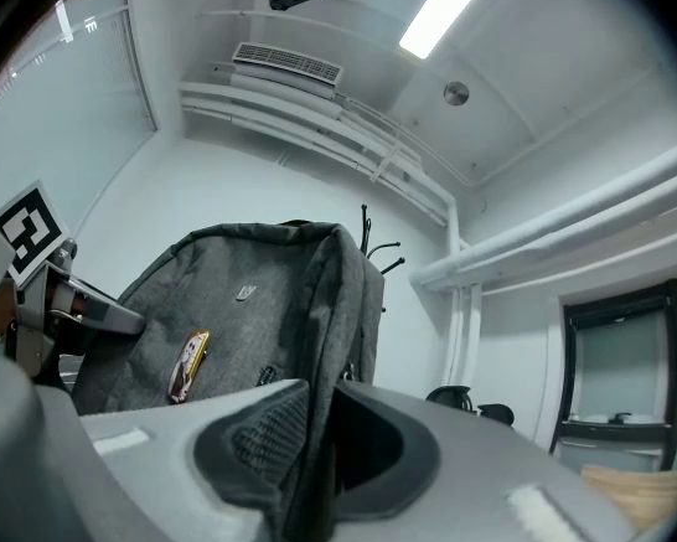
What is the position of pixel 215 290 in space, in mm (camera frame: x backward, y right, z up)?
(-174, -131, -20)

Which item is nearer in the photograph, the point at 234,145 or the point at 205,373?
the point at 205,373

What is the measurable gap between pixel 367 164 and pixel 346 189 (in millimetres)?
332

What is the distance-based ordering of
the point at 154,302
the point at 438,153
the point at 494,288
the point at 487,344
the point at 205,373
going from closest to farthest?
the point at 205,373
the point at 154,302
the point at 487,344
the point at 494,288
the point at 438,153

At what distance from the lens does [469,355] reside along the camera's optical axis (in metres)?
1.254

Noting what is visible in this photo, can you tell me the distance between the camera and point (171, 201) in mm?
1149

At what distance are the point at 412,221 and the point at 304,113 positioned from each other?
1.527 meters

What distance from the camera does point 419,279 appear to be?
68.71 inches

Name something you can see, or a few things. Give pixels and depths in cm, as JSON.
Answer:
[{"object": "backpack", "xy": [234, 319], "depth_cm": 15.1}]

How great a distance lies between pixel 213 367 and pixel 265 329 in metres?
0.057

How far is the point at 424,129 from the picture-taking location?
1.649 meters

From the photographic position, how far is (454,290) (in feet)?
5.389

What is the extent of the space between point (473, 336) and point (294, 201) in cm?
187.1

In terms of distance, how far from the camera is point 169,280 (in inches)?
6.57

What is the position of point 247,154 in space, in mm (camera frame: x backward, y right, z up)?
(-1525, -842, 1130)

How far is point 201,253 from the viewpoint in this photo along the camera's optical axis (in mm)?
196

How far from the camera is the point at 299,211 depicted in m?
1.555

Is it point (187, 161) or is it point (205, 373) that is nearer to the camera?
point (205, 373)
